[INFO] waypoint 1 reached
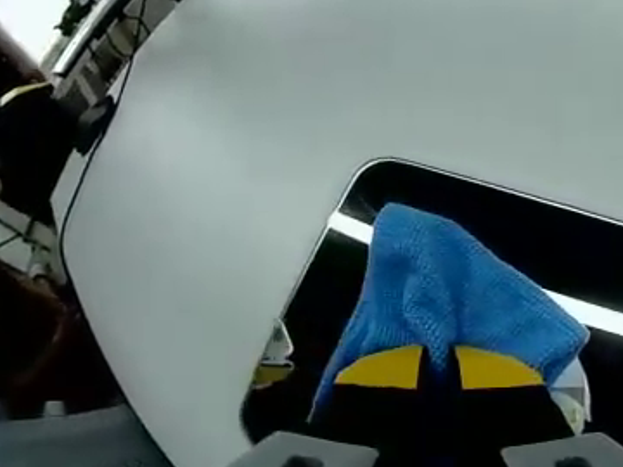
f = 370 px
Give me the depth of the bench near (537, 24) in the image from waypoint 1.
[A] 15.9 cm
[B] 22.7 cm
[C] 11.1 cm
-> A
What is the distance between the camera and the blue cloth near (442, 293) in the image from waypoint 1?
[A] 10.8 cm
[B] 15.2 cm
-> A
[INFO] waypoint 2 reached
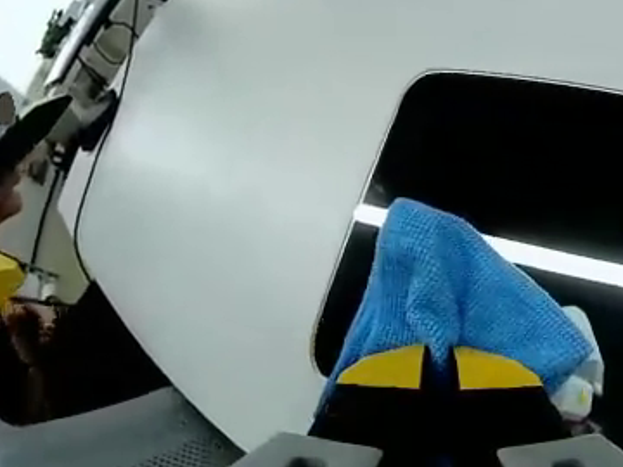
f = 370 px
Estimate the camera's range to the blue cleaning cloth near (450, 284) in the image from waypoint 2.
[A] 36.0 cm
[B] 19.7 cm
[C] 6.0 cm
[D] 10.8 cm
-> D
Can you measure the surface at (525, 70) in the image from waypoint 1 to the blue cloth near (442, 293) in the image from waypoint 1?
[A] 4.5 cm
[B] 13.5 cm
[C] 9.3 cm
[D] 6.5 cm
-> B
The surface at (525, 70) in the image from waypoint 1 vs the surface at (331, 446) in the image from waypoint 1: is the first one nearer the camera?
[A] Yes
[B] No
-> B
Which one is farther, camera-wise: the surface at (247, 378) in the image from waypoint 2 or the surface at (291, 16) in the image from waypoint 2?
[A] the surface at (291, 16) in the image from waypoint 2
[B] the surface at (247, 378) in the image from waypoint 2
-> A
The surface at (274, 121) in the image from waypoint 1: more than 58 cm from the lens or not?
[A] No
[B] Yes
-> A
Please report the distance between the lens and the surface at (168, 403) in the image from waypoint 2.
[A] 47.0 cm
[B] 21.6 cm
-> B
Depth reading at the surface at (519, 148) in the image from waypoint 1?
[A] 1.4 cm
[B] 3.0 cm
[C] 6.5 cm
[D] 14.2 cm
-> D
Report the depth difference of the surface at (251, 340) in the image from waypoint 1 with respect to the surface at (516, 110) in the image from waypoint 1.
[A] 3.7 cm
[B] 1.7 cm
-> A
